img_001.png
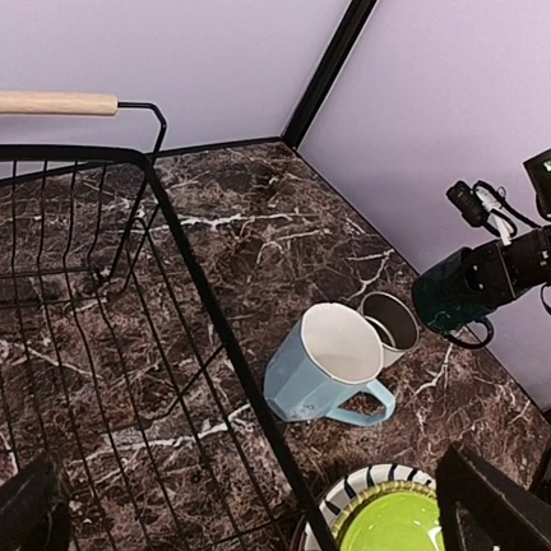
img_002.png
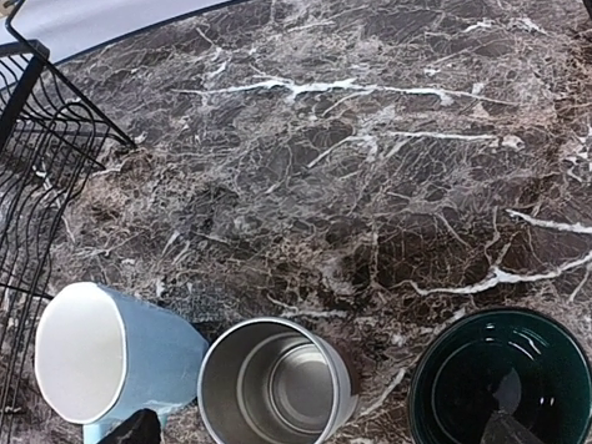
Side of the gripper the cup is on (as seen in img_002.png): left
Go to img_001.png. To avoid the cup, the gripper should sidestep left.
